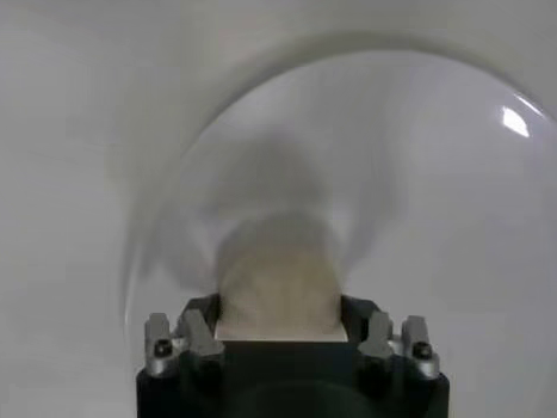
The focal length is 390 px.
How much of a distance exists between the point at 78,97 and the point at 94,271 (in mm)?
104

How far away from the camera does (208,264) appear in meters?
0.231

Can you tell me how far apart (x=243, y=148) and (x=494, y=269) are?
187 millimetres

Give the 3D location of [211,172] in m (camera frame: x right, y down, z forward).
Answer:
(-0.039, -0.021, 0.223)

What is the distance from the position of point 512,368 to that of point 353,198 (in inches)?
6.42

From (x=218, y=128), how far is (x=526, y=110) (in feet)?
0.634

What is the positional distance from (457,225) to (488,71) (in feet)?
0.351

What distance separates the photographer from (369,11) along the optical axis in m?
0.256

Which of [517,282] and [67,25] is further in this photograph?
[517,282]

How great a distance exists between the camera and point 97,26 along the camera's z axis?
228mm

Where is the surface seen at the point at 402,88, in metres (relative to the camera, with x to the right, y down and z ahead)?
(0.075, -0.073, 0.241)

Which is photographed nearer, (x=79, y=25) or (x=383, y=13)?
(x=79, y=25)

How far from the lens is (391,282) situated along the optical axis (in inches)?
10.10

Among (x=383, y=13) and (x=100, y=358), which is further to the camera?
(x=383, y=13)

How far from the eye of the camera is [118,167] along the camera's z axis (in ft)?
0.754

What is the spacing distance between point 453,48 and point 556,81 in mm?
80

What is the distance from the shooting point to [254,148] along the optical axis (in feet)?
0.746

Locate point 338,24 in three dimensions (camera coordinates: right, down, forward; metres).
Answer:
(0.038, -0.118, 0.252)

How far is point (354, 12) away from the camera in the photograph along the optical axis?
10.01 inches

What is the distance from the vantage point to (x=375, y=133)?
24.7 centimetres

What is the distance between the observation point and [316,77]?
22.5 cm
